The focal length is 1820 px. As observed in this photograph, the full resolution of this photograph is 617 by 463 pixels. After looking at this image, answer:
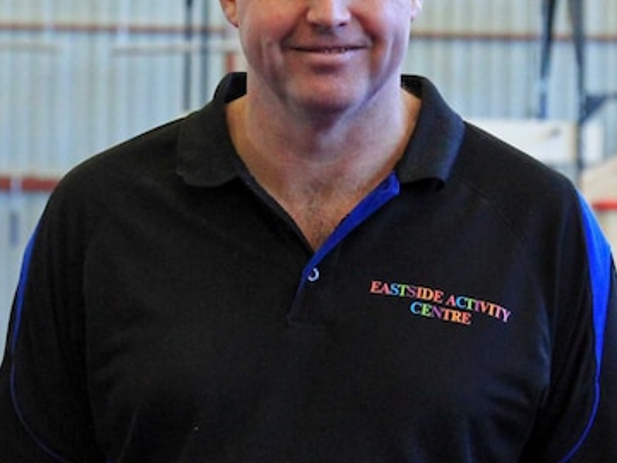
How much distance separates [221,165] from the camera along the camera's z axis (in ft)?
6.17

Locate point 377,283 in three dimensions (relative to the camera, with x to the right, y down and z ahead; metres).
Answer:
(0.07, 0.05, 1.82)

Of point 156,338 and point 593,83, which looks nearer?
point 156,338

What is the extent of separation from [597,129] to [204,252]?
373 inches

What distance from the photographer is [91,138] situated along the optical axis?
44.2 feet

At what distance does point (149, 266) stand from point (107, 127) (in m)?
11.8

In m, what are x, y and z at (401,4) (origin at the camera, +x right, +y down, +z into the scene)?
(0.09, -0.22, 1.79)

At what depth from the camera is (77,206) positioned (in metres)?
1.92

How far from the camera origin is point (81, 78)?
1345 centimetres

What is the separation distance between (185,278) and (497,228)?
1.06 ft

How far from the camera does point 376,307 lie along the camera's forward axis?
1805 millimetres

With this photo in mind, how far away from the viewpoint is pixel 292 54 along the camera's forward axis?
177cm

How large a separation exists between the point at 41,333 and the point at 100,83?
11.7m

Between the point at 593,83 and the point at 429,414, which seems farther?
the point at 593,83

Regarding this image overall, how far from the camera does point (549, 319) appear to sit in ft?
6.09

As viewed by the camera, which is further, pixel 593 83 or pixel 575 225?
pixel 593 83

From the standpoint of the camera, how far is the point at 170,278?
184cm

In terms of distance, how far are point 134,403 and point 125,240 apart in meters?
0.18

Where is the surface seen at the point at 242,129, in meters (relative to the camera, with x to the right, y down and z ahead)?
(-0.07, -0.11, 1.95)

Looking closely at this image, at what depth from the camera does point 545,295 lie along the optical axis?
6.10 feet

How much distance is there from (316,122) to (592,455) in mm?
436
